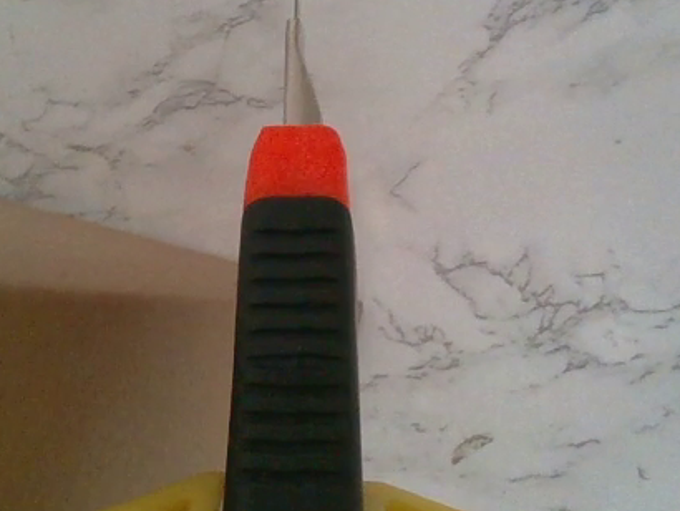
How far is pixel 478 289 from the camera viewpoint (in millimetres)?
213

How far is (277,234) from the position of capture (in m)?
0.075

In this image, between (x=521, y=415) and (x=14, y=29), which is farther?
(x=14, y=29)

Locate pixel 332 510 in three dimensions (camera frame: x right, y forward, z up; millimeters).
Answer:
(-1, 65, -25)

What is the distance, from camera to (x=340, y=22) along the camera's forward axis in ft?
0.772

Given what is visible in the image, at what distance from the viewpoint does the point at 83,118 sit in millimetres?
264

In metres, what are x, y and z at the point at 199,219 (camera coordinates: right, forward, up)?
(-0.053, 0.244, 0.013)

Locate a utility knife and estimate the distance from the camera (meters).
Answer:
[291,407], 0.069 meters

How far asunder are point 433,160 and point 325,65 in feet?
0.175

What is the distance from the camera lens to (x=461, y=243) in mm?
216

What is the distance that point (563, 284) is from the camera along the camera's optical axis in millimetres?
206

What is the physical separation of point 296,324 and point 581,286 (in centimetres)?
15.4

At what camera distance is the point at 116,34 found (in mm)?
263

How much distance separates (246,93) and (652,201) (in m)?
0.142

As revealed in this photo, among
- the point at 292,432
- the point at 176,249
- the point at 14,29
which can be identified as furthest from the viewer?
the point at 14,29

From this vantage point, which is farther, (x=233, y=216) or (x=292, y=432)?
(x=233, y=216)

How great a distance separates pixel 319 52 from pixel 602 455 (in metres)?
0.162

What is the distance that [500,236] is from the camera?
213 millimetres
